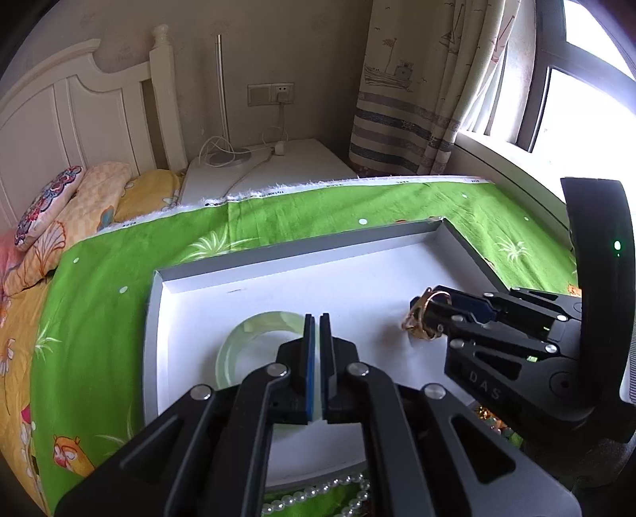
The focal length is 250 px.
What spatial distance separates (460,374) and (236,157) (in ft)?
2.754

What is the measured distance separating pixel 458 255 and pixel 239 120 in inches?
34.16

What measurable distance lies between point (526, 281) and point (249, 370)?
1.037 feet

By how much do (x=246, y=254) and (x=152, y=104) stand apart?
831mm

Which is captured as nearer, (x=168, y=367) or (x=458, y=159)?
(x=168, y=367)

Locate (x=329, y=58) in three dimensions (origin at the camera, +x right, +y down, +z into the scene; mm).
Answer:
(48, -770, 688)

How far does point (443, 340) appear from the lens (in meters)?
0.170

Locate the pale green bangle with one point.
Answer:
(238, 341)

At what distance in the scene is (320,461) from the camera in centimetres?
11.1

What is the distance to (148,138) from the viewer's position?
647mm

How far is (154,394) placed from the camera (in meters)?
0.113

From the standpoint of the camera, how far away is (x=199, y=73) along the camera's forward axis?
23.06 inches

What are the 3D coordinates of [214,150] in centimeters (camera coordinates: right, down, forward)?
(-36.9, -40.3, 76.3)

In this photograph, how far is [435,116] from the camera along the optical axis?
498mm

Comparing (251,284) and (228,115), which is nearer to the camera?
(251,284)

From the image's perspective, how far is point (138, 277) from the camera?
202 millimetres

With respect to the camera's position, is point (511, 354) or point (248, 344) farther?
point (248, 344)

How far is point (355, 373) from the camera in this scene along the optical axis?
0.074 m
